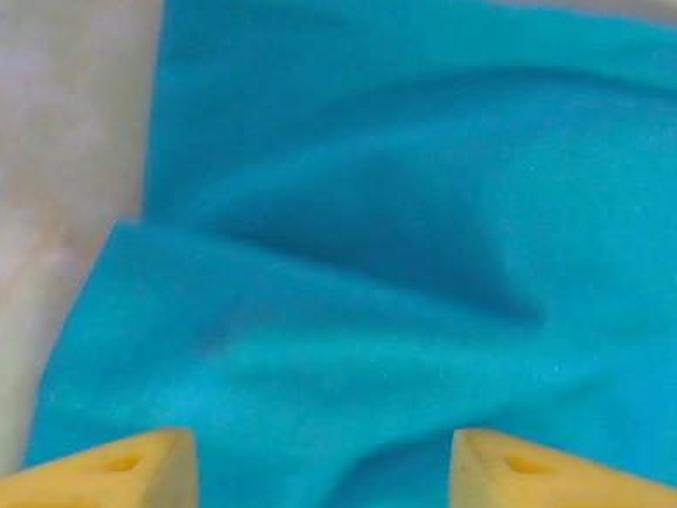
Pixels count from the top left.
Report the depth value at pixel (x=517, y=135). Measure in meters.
0.144 m
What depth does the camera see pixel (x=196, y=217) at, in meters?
0.141 m
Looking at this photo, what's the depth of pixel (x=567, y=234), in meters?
0.146 m
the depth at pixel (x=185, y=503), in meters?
0.090 m
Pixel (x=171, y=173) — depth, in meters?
0.141 m
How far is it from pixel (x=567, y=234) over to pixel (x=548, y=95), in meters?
0.030 m
